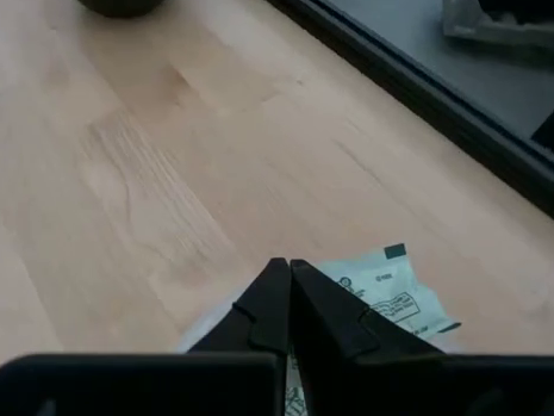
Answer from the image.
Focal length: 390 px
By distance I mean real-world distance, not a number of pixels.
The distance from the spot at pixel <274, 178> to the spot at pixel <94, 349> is 0.131 metres.
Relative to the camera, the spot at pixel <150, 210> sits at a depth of 0.210 metres.
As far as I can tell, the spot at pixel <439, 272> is 0.207 metres from the camera.
